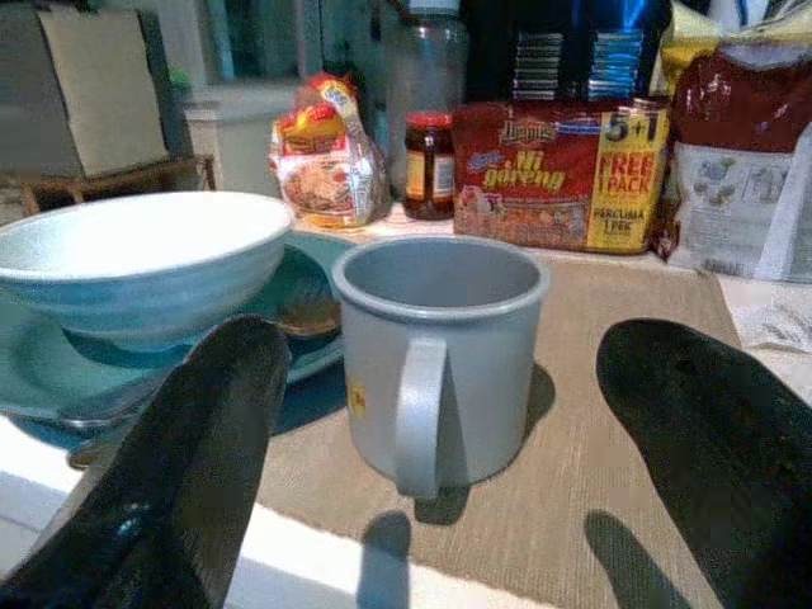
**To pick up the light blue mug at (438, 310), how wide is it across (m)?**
About 0.069 m.

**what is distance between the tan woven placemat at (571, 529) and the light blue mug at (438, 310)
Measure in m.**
About 0.090 m.

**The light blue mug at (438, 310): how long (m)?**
About 0.105 m.

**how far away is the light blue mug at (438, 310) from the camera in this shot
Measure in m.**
About 0.162 m.

